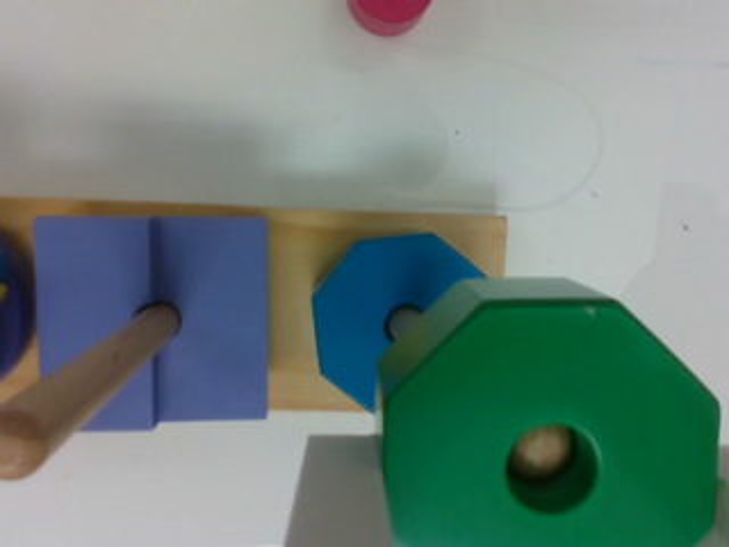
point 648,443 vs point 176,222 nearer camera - Point 648,443
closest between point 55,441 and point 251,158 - Point 55,441
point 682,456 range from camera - 4.4 inches
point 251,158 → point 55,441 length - 7.7 inches
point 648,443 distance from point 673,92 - 9.7 inches
